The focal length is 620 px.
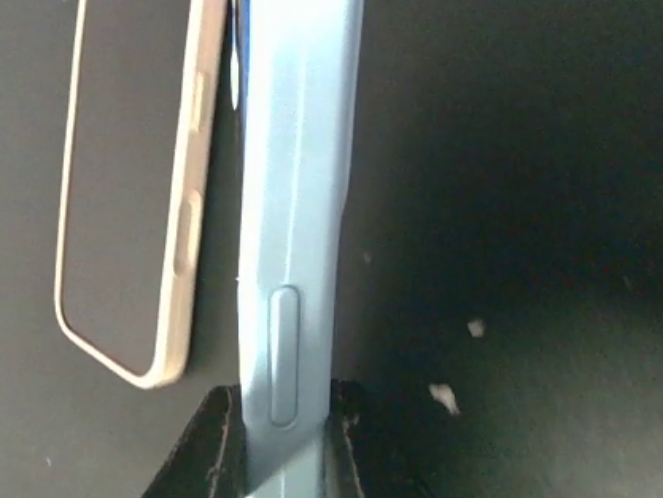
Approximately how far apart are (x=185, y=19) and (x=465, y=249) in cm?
11.0

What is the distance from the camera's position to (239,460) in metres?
0.074

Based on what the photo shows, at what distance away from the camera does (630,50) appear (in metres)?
0.115

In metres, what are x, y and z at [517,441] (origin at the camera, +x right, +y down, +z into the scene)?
(0.038, 0.039, 0.134)

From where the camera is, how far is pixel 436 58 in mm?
140

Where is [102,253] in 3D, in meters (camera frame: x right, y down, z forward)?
(-0.083, 0.002, 0.220)

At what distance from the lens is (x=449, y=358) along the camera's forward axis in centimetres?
14.3

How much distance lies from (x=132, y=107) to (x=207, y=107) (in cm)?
3.6

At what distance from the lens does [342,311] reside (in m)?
0.162

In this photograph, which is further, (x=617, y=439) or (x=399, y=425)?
(x=399, y=425)

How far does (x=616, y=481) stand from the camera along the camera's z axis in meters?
0.123

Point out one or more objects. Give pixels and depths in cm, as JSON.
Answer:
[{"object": "light blue phone case", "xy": [301, 104], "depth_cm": 6.9}]

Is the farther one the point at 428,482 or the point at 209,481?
the point at 428,482

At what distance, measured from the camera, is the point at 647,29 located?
114 millimetres

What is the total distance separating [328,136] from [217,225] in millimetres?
126

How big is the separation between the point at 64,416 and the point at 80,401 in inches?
0.65

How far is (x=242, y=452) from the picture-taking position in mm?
78

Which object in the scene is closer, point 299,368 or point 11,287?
point 299,368
